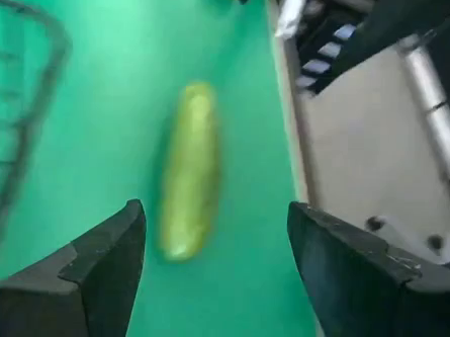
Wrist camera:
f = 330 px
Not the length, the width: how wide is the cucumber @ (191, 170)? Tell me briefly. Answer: Width-wise, the cucumber @ (191, 170) comes in at 46 mm.
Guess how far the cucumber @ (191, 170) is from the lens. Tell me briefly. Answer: The cucumber @ (191, 170) appears at a camera distance of 253 mm.
